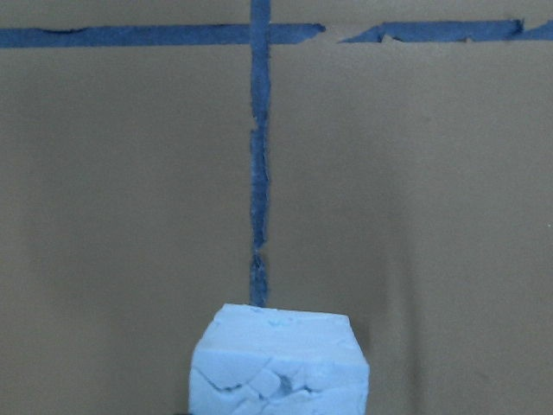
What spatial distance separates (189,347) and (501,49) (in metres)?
0.21

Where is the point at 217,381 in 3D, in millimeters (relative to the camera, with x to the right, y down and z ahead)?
(-20, 60, 136)

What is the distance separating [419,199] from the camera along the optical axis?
0.642 ft

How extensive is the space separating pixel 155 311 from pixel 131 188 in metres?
0.06

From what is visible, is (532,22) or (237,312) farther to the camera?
(532,22)

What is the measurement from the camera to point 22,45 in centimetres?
20.2

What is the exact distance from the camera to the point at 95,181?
0.20m

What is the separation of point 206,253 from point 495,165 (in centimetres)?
14.8

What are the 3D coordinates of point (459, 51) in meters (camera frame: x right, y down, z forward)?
(0.089, -0.076, 0.195)

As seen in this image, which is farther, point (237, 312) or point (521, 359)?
point (521, 359)

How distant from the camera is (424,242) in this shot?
7.70 inches

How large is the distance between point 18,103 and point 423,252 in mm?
217

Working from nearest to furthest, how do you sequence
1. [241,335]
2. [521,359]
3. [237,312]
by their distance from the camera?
[241,335], [237,312], [521,359]

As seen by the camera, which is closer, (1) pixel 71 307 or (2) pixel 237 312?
(2) pixel 237 312

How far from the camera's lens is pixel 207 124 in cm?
19.9

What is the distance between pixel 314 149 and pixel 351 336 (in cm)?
9.0

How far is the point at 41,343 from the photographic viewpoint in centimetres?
20.1

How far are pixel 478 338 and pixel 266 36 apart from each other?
181mm

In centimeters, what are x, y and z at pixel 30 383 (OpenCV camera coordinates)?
(-12.5, 9.0, 20.1)

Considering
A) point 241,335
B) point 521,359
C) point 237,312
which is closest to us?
point 241,335

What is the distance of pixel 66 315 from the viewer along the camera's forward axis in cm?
20.1

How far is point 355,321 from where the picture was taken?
19.6 cm

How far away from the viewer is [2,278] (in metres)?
0.20
